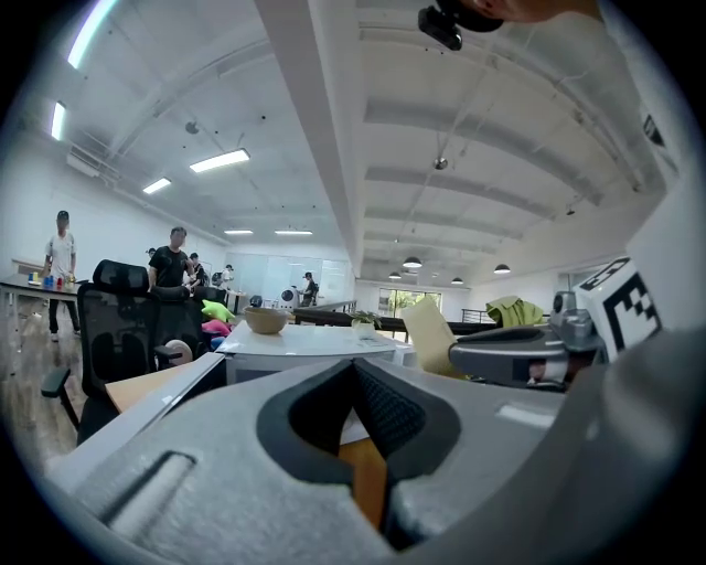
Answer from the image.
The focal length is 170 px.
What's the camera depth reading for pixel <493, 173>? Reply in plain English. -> The distance between the camera and pixel <493, 173> comes out to 7.7 feet.
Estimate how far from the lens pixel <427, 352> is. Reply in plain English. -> Pixel <427, 352> has a depth from the camera of 0.5 feet.
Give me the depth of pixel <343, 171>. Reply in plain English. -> The depth of pixel <343, 171> is 4.3 feet.
